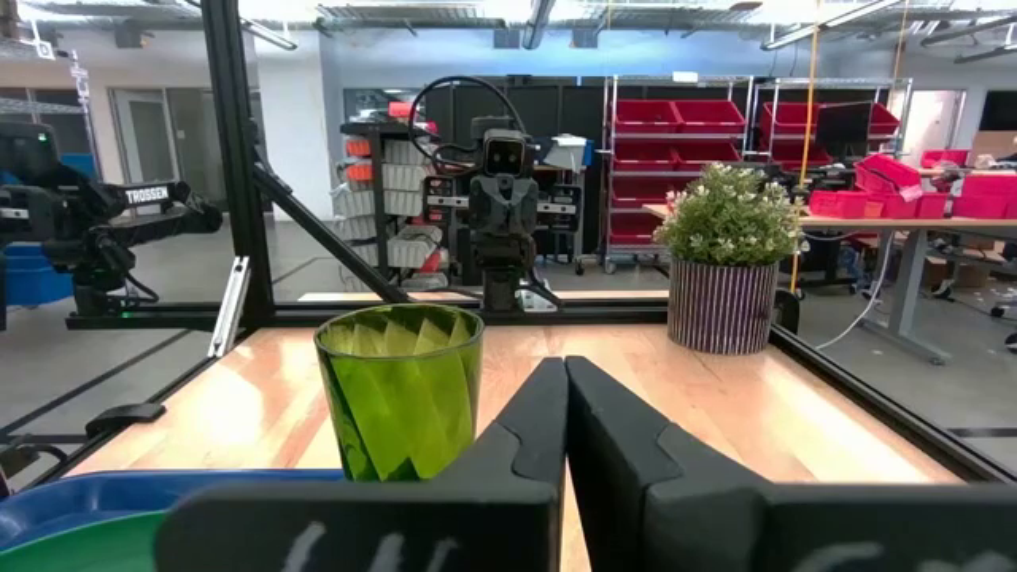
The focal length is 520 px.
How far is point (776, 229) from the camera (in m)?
0.597
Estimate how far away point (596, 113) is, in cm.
430.2
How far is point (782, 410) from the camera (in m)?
0.510
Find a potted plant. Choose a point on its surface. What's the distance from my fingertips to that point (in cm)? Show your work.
Where the fingertips would meet: at (561, 377), depth ≈ 10.9 cm
Potted plant: at (728, 232), depth ≈ 60.3 cm
Forward = object depth - fingertip depth = 60.3 - 10.9 = 49.4 cm
Right of the fingertips ≈ 24.5 cm
Down from the fingertips ≈ -8.5 cm
Total distance = sqrt(forward^2 + right^2 + down^2) = sqrt(49.4^2 + 24.5^2 + (-8.5)^2) = 55.8 cm
